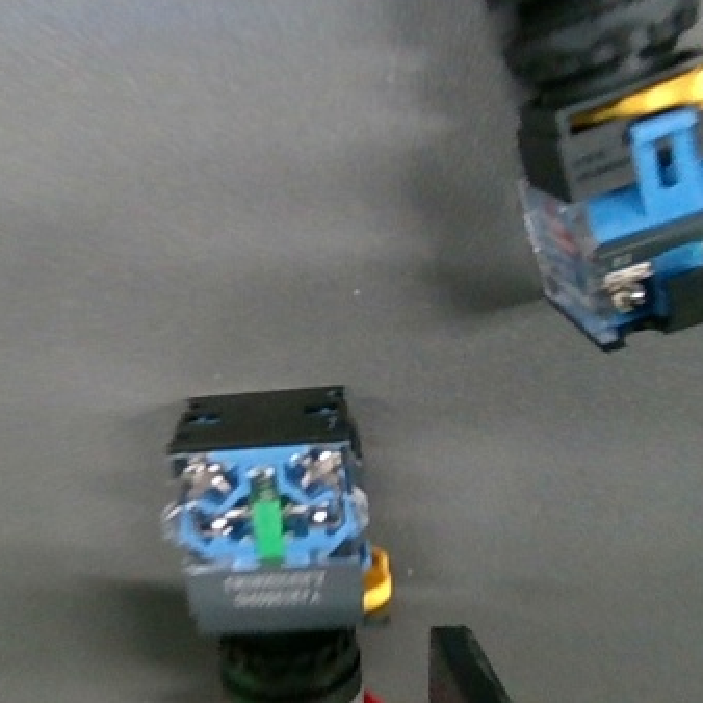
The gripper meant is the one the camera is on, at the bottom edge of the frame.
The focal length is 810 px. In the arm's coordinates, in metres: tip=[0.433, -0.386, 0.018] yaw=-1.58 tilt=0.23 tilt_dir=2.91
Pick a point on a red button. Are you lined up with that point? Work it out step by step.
Red button: at (273, 591)
Going straight down, the gripper lands at: (211, 686)
Offset right in the picture ≈ 0.013 m
Offset up in the picture ≈ 0.026 m
Picture right, in the arm's axes = (cos(yaw), sin(yaw)) = (cos(-1.58), sin(-1.58)) = (-0.009, -1.000)
Picture up, in the arm's axes = (-sin(yaw), cos(yaw)) = (1.000, -0.009)
Move = offset right · picture right + offset up · picture up = 0.013 · (-0.009, -1.000) + 0.026 · (1.000, -0.009) = (0.026, -0.013) m
Target = tip + move = (0.433, -0.386) + (0.026, -0.013) = (0.459, -0.399) m
Length of the move = √(0.026² + (-0.013)²) = 0.029 m
Lined up (within 0.02 m)? 0.029 ≥ 0.02, so no
